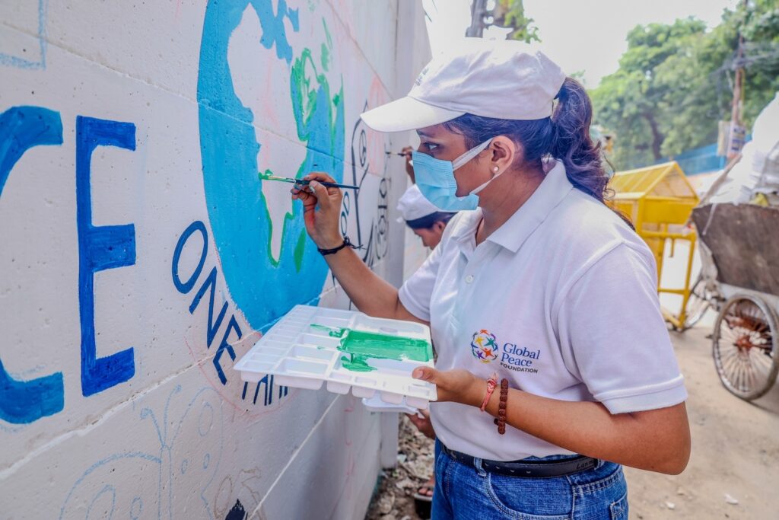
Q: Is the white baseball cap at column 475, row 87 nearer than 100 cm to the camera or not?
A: Yes
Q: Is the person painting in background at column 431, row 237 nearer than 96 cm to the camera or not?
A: No
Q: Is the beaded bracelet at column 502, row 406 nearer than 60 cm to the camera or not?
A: No
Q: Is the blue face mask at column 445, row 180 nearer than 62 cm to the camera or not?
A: No
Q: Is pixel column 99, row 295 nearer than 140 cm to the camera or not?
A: Yes
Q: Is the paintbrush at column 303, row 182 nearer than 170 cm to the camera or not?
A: Yes
